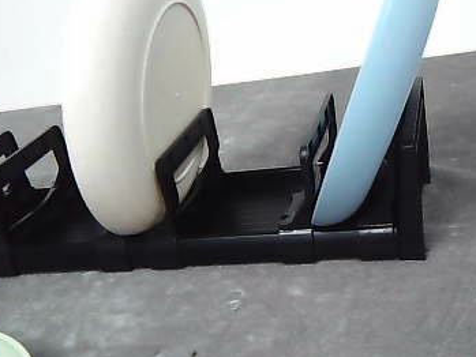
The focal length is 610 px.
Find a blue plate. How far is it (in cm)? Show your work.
Pixel: (392, 61)
Opposite edges: (358, 73), (408, 91)
Apparent span = sqrt((408 - 358)^2 + (91 - 73)^2) = 53 px
Real span ≈ 2.7 cm
Distance = focal length * real span / apparent span = 610 * 2.7 / 53 = 31.1 cm
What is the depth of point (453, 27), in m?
0.70
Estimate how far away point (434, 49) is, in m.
0.71
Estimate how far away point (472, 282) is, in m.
0.35
